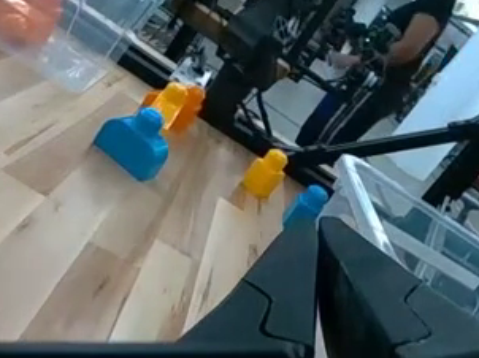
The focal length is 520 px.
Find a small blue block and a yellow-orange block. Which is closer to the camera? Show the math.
Small blue block: at (130, 140), depth ≈ 49.1 cm
Yellow-orange block: at (264, 175), depth ≈ 64.0 cm
Compare the depths: 49.1 < 64.0
Closer to the camera: small blue block
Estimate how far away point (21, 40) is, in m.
0.545
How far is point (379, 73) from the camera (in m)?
1.888
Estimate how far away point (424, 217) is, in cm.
42.1
